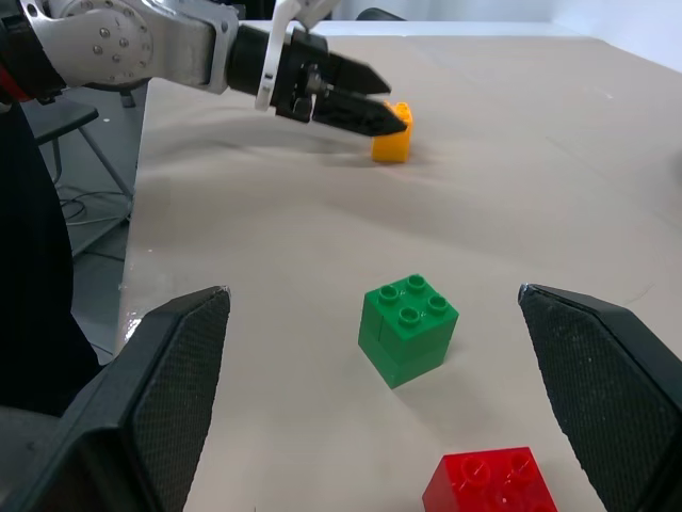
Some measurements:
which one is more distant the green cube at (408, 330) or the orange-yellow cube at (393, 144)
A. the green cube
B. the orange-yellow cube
B
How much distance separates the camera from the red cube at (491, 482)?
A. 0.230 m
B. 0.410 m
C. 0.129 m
C
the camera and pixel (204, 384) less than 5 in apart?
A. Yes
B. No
A
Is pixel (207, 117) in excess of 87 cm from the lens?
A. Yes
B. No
B
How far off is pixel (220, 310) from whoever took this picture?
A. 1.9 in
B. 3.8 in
B
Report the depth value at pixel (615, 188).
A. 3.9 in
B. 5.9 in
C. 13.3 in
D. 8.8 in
C
